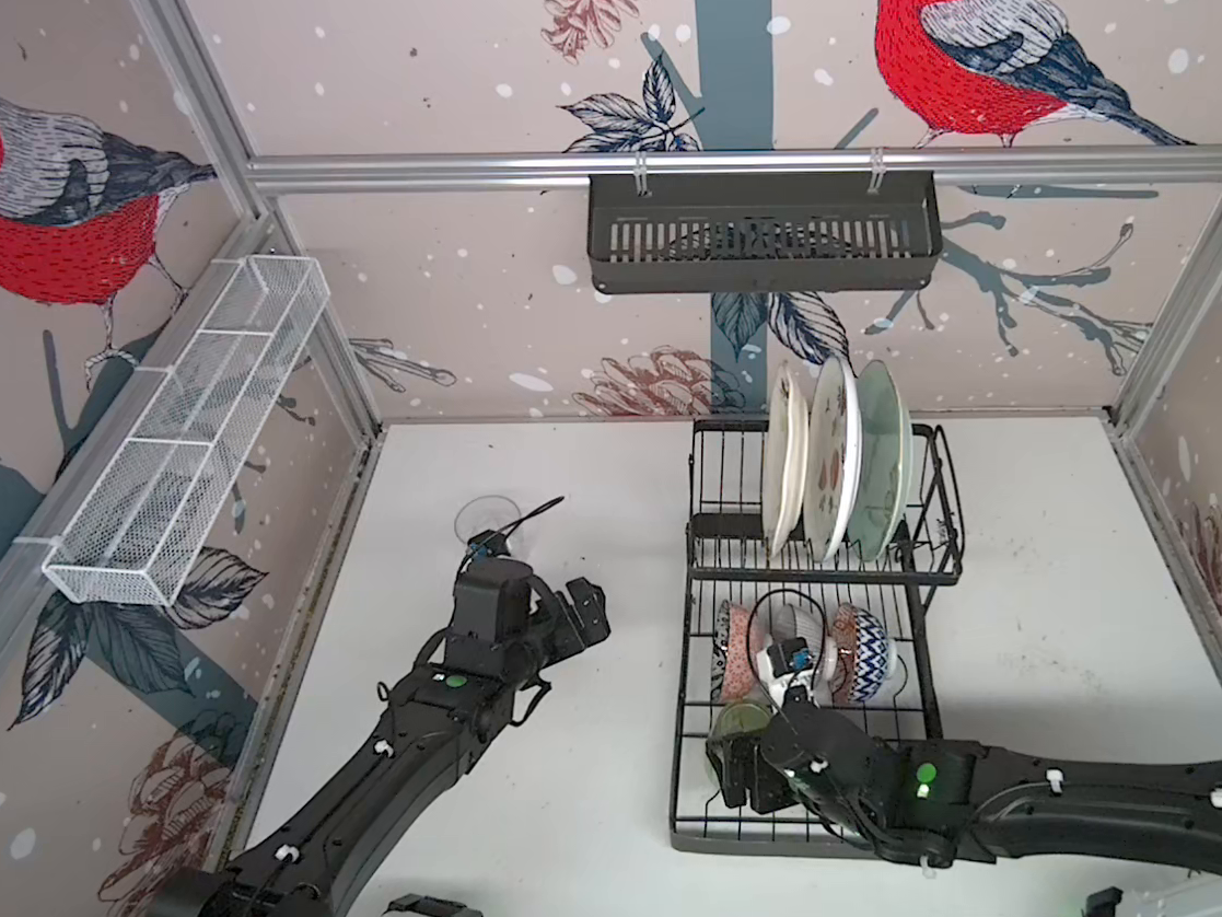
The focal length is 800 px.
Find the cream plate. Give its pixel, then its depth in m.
(784, 478), 0.696 m
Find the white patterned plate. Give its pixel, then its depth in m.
(837, 500), 0.692 m
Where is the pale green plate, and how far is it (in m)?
(879, 511), 0.692 m
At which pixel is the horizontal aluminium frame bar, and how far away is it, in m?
(265, 171), 0.941 m
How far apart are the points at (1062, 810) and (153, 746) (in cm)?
85.4
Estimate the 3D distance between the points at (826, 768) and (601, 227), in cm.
67.0
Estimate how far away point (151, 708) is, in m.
0.809
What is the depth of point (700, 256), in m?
1.071
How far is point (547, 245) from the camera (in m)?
1.042
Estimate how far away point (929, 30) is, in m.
0.867
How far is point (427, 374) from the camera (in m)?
1.212
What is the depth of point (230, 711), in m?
0.937
